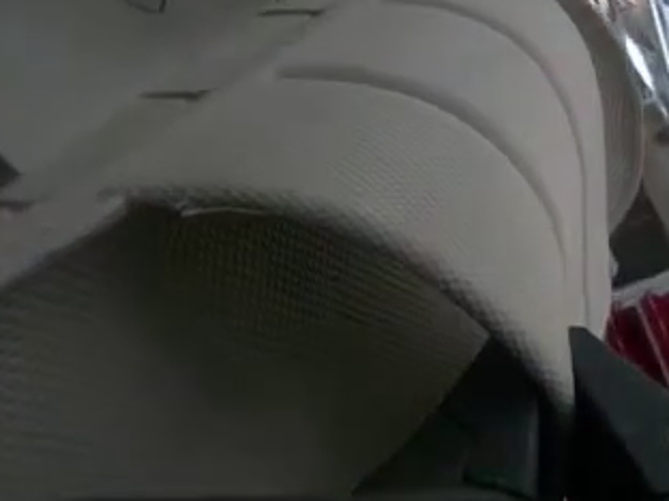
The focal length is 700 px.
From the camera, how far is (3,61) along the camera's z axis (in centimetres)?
204.0

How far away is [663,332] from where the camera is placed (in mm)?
4609

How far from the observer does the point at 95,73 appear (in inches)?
94.06

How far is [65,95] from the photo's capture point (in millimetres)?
2205

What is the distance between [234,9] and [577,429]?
377.8cm

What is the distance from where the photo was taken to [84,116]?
88.29 inches

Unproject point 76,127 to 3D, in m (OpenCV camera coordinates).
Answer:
(-0.732, -0.360, 2.194)

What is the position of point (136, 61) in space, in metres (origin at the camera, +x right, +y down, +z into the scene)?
(-0.685, -0.675, 2.635)

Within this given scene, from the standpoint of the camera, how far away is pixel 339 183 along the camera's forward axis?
0.251 ft

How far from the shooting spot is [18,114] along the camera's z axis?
200.0 centimetres

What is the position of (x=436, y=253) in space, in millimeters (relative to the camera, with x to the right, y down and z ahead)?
(11, 0, 76)

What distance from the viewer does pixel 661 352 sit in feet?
15.01

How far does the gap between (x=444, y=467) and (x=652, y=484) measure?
0.72 inches

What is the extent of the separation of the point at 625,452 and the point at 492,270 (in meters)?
0.03

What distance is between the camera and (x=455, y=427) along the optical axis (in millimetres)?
69

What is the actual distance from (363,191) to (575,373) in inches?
1.35
